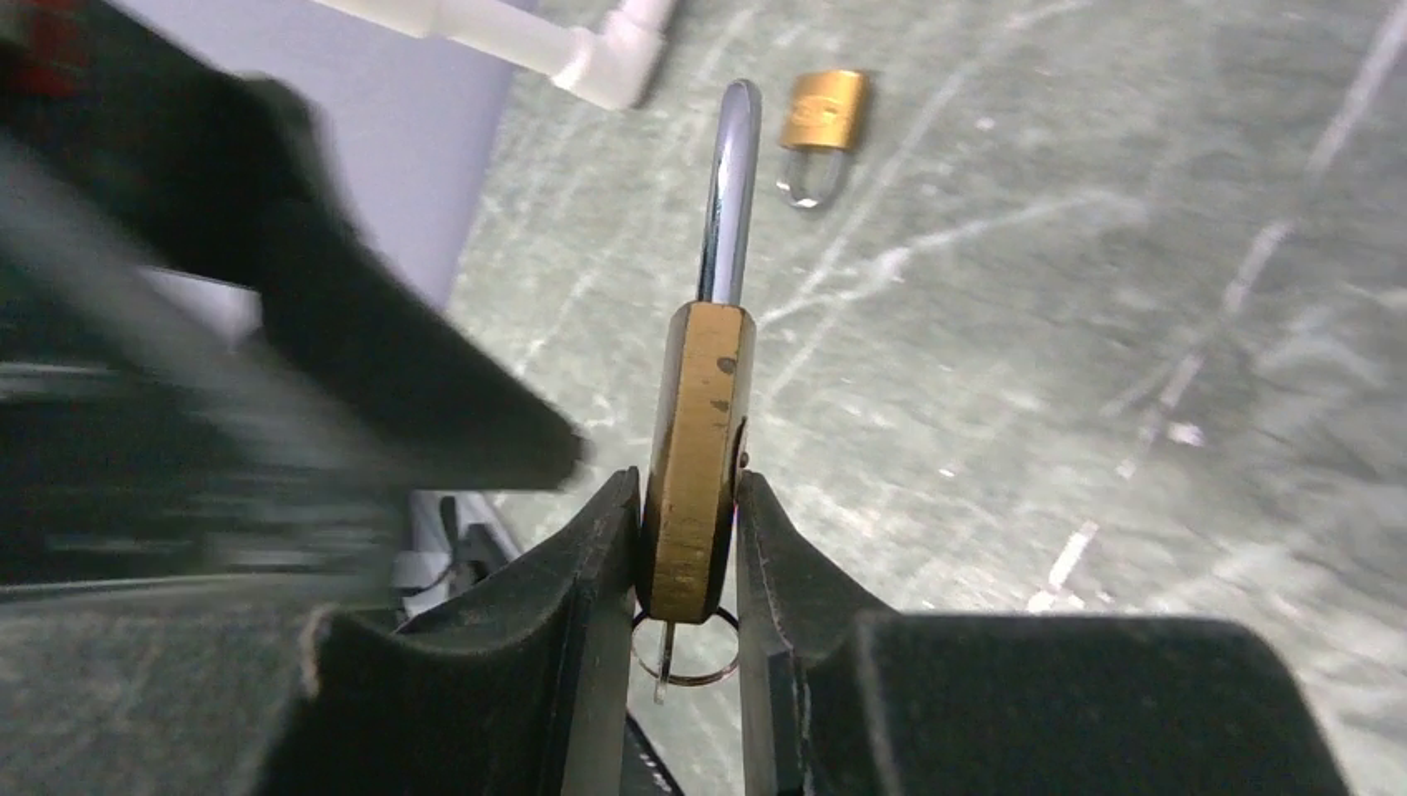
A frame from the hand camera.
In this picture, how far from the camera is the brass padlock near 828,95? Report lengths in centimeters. approx. 30.2 centimeters
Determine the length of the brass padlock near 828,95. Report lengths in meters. approx. 0.058 meters
